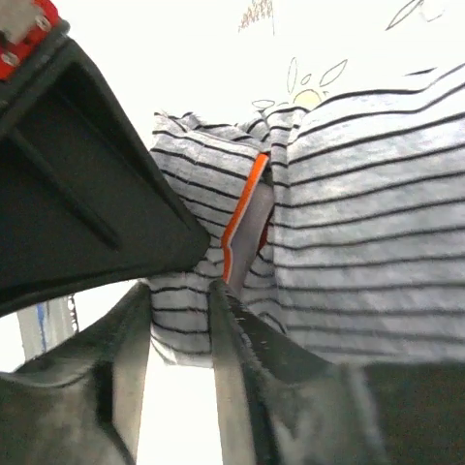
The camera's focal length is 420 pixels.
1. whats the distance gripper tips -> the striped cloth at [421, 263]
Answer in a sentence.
The distance from the fingertips to the striped cloth is 7.6 cm.
